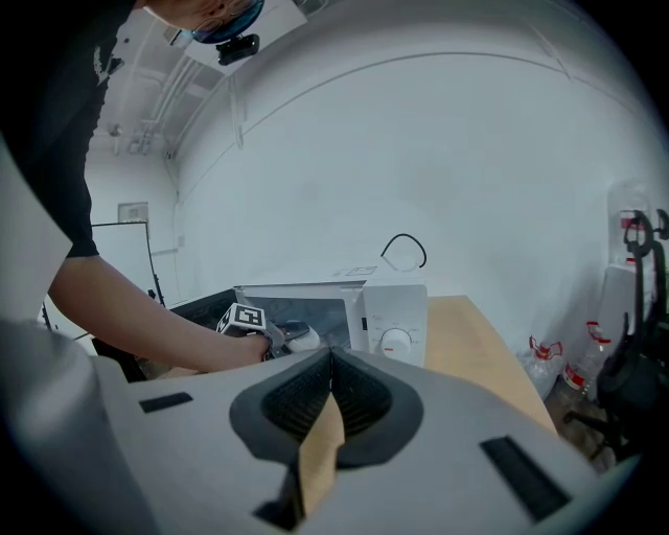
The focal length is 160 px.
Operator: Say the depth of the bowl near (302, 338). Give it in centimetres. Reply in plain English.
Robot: The bowl near (302, 338) sits about 34.3 centimeters away.
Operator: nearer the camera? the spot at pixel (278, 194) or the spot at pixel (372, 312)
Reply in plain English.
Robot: The spot at pixel (372, 312) sits closer.
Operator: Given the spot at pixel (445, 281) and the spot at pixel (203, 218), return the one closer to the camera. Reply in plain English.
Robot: Closer: the spot at pixel (445, 281)
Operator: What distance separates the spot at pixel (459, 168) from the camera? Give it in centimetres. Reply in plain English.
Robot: It's about 51.0 centimeters away.
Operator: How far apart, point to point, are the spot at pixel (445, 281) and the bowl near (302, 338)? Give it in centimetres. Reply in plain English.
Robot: Estimated: 65.1 centimeters.
